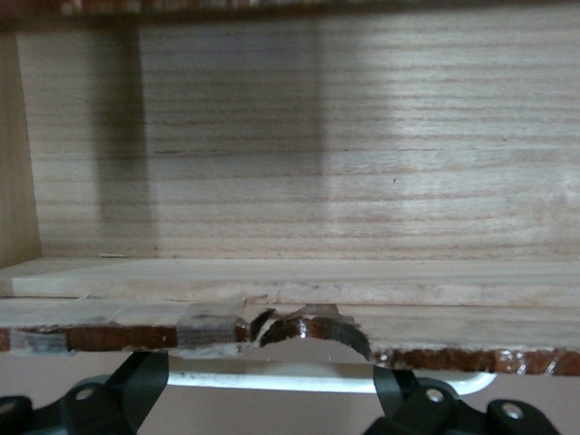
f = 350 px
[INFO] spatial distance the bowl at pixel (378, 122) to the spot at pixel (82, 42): not visible
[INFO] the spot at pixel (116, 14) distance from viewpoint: 17.0 cm
